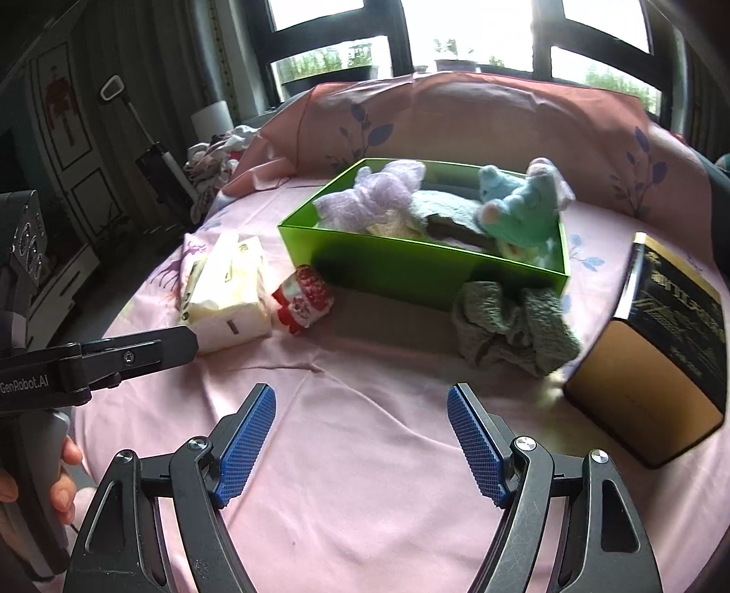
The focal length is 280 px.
> Which is at less depth: the blue plush elephant @ column 516, row 215 or the grey-green cloth @ column 511, row 329?
grey-green cloth
> What's the range from the camera to the spot at pixel column 276, row 257? Measure in millimeters.
362
> how far the grey-green cloth @ column 511, row 329 from the pink pillow @ column 456, row 119
Measure in millimeters.
450
> how far away is the lilac cloth @ column 379, row 192 from the camera in this shot
Measure in millimeters.
241
> Depth of the tissue pack @ column 228, row 292 from the viewer? Measure in millimeters.
239
> Is the spot at pixel column 572, row 321 nearer to the point the photo was taken from than the pink pillow @ column 456, row 119? Return a boolean.
True
